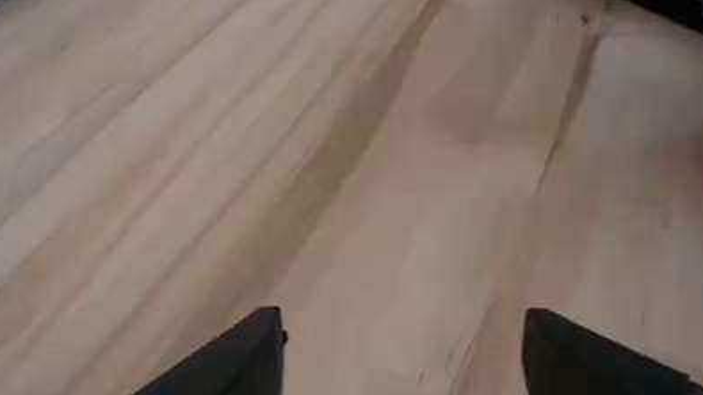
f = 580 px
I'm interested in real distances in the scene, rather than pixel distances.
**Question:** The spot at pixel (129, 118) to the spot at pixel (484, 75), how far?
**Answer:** The distance is about 26.7 cm.

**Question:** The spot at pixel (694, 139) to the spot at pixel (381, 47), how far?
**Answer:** The distance is about 26.4 cm.

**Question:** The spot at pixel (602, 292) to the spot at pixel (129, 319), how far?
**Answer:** The distance is about 27.6 cm.

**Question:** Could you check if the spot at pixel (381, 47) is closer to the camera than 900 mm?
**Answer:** yes

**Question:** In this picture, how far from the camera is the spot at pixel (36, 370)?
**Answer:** Somewhere near 26.5 cm.

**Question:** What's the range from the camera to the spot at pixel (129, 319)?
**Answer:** It's 28.9 cm away.

